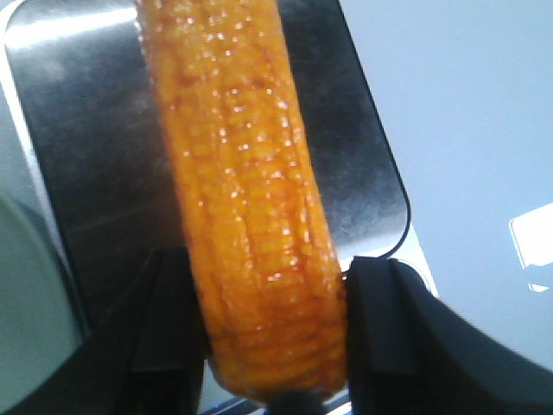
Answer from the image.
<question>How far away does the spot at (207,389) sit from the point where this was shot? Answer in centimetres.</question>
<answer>about 16.8 cm</answer>
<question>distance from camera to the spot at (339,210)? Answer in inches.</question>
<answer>about 7.0 in</answer>
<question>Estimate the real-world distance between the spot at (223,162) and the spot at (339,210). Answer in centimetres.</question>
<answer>about 9.6 cm</answer>
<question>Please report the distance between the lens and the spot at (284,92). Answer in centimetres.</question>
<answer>about 9.7 cm</answer>
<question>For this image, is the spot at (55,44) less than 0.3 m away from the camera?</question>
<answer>yep</answer>
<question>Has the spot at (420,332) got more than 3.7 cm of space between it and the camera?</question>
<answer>yep</answer>
